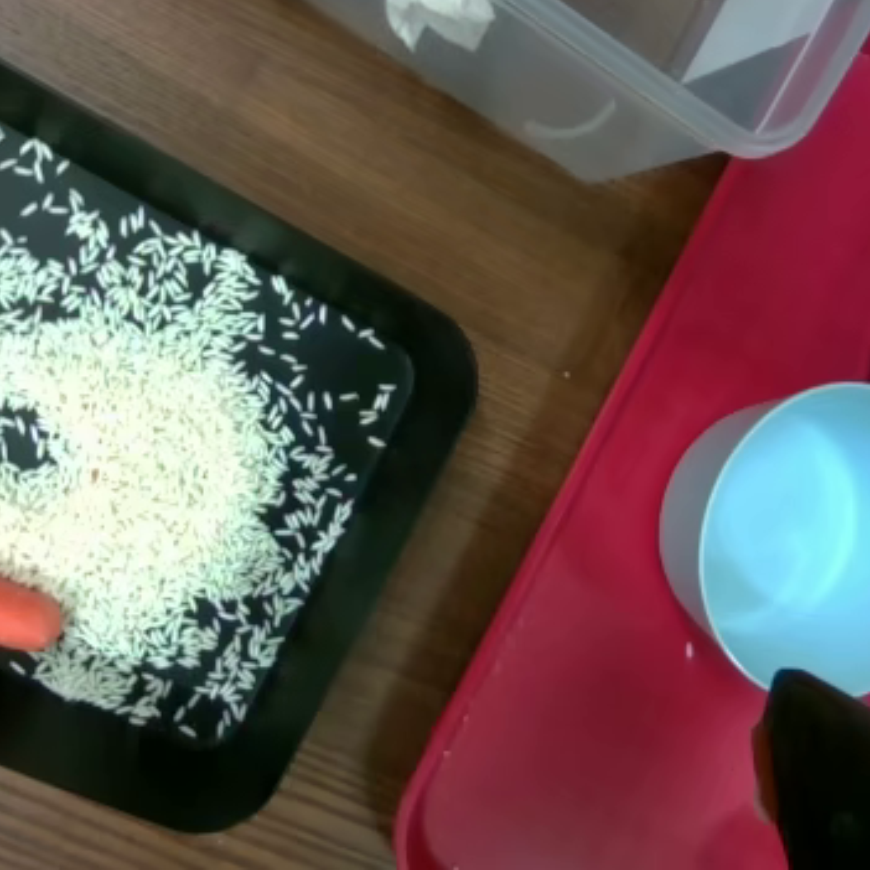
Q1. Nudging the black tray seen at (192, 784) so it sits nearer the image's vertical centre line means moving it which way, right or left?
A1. right

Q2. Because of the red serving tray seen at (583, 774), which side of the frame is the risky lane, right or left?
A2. right

